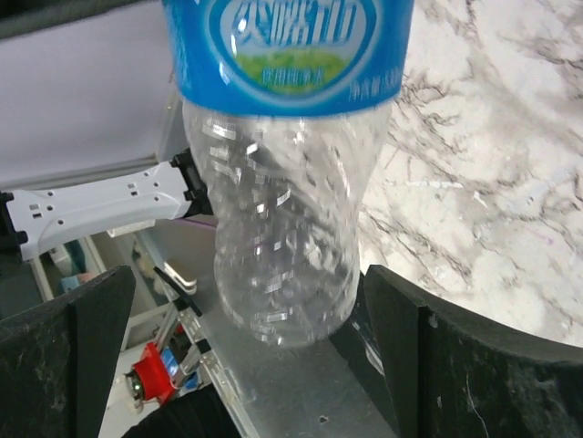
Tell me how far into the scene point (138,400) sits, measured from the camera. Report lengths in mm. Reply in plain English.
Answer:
1067 millimetres, roughly.
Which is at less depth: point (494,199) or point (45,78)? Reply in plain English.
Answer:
Point (494,199) is closest.
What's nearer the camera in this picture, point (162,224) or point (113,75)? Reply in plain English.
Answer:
Looks like point (113,75).
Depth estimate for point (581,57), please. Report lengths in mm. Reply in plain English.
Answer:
Its depth is about 307 millimetres.
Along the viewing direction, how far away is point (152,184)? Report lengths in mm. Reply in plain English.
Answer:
About 473 millimetres.
